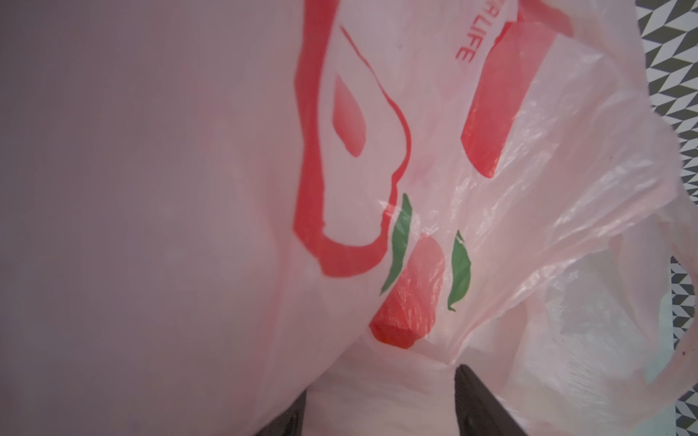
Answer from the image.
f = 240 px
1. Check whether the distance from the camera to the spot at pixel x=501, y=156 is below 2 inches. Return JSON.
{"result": false}
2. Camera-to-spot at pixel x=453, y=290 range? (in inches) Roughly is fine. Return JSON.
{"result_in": 6}
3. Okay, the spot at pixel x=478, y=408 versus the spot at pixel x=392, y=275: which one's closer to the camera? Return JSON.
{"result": "spot at pixel x=478, y=408"}
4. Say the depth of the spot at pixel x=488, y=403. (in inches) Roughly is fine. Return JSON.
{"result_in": 3}
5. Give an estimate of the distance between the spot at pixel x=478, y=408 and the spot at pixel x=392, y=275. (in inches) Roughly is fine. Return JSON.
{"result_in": 3}
